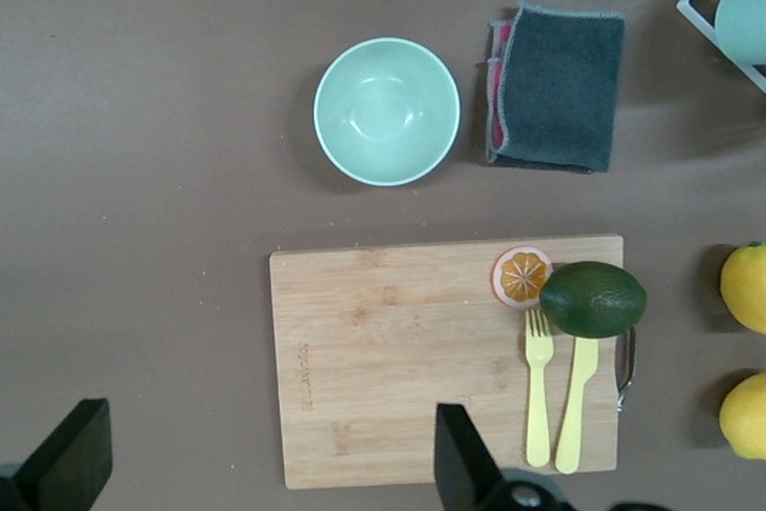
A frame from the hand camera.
- Could you tell me whether the pale green bowl seen at column 388, row 99 would fit into a gap 6.7 in wide? Format: JSON
- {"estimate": true}
- Measure the dried orange slice seen at column 521, row 270 to the pale green bowl seen at column 388, row 99, straight line. (in inches) Format: JSON
- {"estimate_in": 7.8}
- How far is the cutting board seen at column 391, row 333 from where the picture was taken, in inches? Format: JSON
- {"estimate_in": 20.4}
